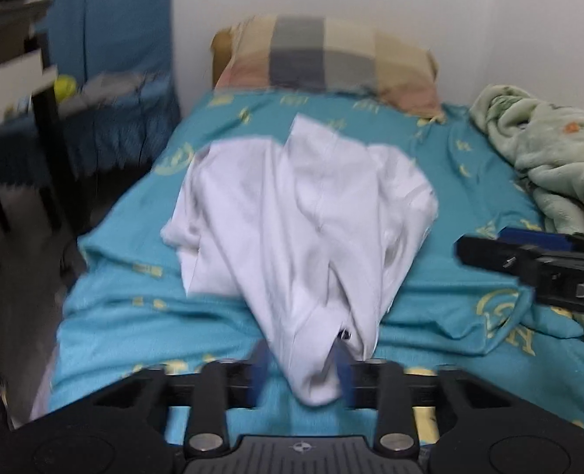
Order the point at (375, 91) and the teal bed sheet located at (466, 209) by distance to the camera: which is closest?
teal bed sheet located at (466, 209)

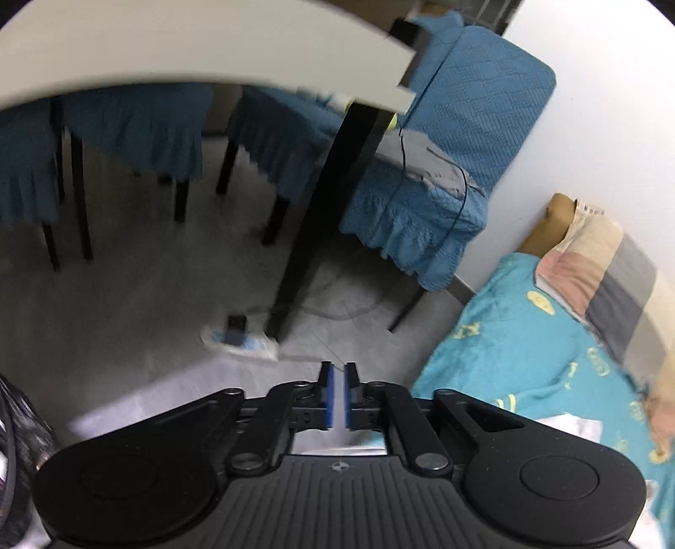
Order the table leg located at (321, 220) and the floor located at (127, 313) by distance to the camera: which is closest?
table leg

